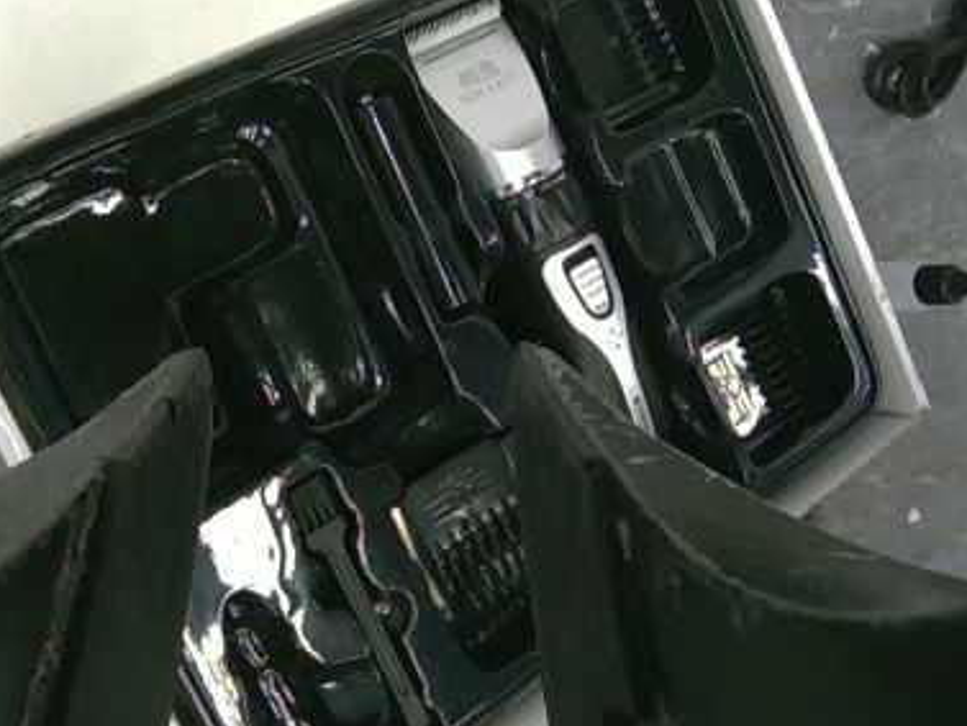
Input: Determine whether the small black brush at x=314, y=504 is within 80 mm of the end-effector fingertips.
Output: no
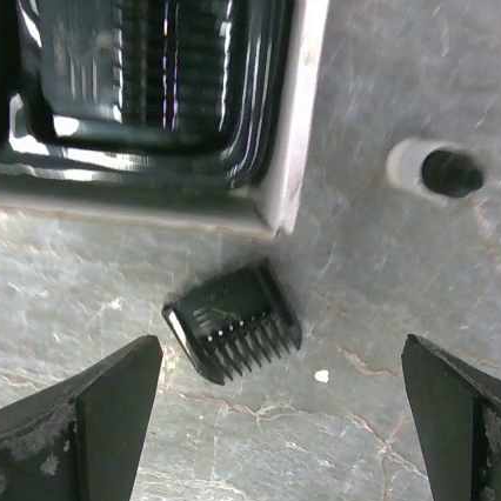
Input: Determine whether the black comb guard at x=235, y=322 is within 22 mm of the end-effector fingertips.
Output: no
